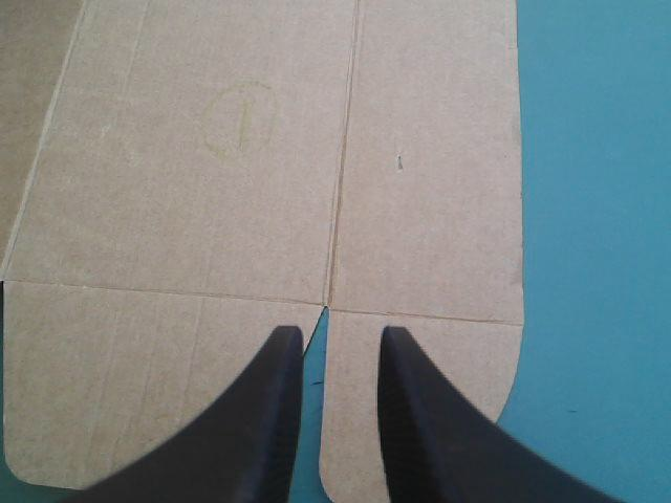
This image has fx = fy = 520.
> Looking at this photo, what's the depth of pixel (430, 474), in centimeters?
Around 6.7 centimeters.
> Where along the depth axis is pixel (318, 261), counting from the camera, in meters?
It's about 0.282 meters away.
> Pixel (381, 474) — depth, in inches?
Maybe 9.6 inches.
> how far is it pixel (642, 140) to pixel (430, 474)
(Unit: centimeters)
approx 27.8 centimeters
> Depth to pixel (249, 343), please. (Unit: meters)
Maybe 0.271 meters.
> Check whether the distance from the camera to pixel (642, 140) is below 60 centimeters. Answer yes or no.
yes
